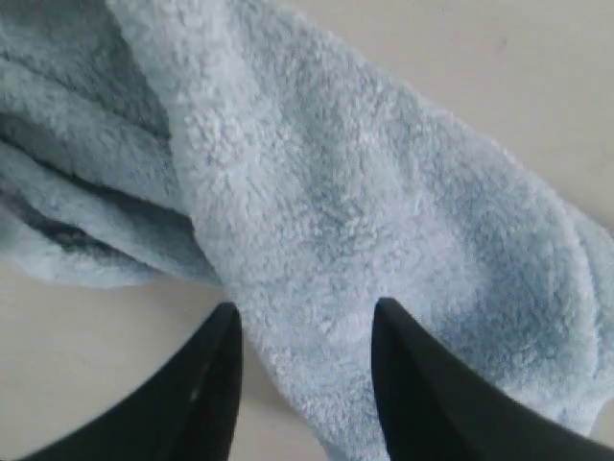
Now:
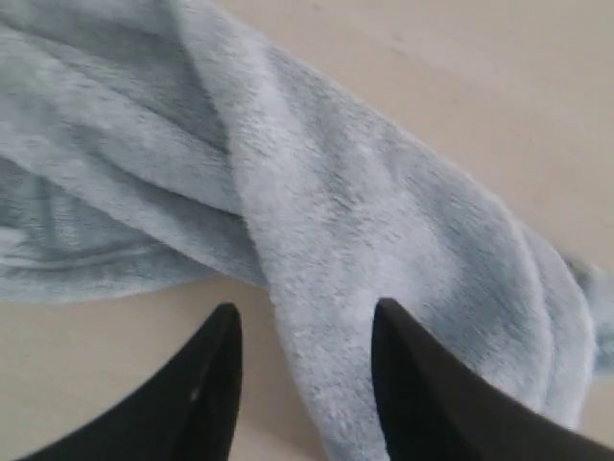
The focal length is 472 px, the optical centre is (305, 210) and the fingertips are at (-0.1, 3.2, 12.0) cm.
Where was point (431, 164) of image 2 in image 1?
[461, 151]
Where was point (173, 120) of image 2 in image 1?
[95, 100]
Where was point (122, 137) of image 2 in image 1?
[27, 121]
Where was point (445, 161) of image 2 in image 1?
[483, 142]
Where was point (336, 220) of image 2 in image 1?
[322, 238]
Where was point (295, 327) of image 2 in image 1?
[271, 350]
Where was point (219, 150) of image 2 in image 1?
[160, 138]
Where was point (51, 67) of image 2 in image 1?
out of view
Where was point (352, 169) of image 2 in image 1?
[347, 169]
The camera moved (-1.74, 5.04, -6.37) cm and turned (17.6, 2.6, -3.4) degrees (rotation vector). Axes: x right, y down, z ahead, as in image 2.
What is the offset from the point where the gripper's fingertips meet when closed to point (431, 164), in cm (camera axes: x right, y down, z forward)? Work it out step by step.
In image 1: (461, 151)
Lens distortion: small
Corrected for the turn = (461, 151) rotated by (-17.6, -2.6, 3.4) degrees = (438, 306)
Disparity in y = 306 − 164 = 142 px
Pixels from centre = 306 − 210 = 96 px
Depth = (focal length × move down − pixels from centre × move ahead) / disparity = (472 × 5.04 − 96 × (-6.37)) / 142 = (2378.88 − (-611.52)) / 142 = 2990.4 / 142 = 21.1 cm
Right of the camera = (x − centre x) × depth / focal length = (431 − 305) × 21.1 / 472 = 5.6 cm
Down from the camera = (y − centre y) × depth / focal length = (164 − 210) × 21.1 / 472 = -2.1 cm
Offset = (right, down, depth) − fingertips = (5.6, -2.1, 21.1) − (-0.1, 3.2, 12.0) = (5.7, -5.3, 9.1) cm
Between the fingers? no
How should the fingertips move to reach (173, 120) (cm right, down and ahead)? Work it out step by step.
In image 1: (95, 100)
Lens distortion: small
Corrected for the turn = (95, 100) rotated by (-17.6, -2.6, 3.4) degrees = (78, 233)
Disparity in y = 233 − 120 = 113 px
Pixels from centre = 233 − 210 = 23 px
Depth = (focal length × move down − pixels from centre × move ahead) / disparity = (472 × 5.04 − 23 × (-6.37)) / 113 = (2378.88 − (-146.51)) / 113 = 2525.39 / 113 = 22.3 cm
Right of the camera = (x − centre x) × depth / focal length = (173 − 305) × 22.3 / 472 = -6.2 cm
Down from the camera = (y − centre y) × depth / focal length = (120 − 210) × 22.3 / 472 = -4.3 cm
Offset = (right, down, depth) − fingertips = (-6.2, -4.3, 22.3) − (-0.1, 3.2, 12.0) = (-6.1, -7.5, 10.3) cm
Between the fingers? no
